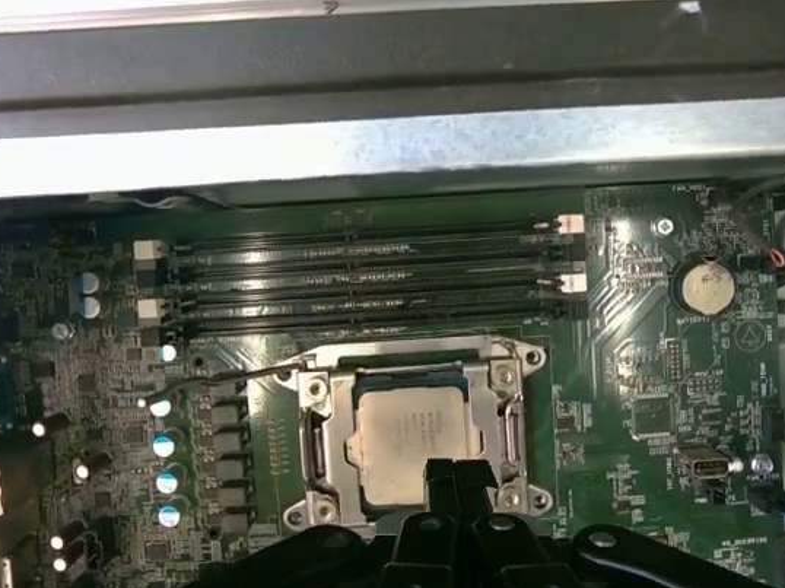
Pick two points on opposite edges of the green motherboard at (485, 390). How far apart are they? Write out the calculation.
Actual size ≈ 28.7 cm
Endpoints: (39, 409), (777, 379)
Apparent size = sqrt((777 - 39)^2 + (409 - 379)^2) = 739 px
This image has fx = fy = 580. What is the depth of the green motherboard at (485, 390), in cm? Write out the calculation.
Depth = focal length * actual size / apparent size = 580 * 28.7 / 739 = 22.5 cm
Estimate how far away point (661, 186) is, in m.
0.22
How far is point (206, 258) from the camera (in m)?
0.22
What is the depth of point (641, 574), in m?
0.10
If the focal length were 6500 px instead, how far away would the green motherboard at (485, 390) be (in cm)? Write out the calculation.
Depth = focal length * actual size / apparent size = 6500 * 28.7 / 739 = 252.4 cm
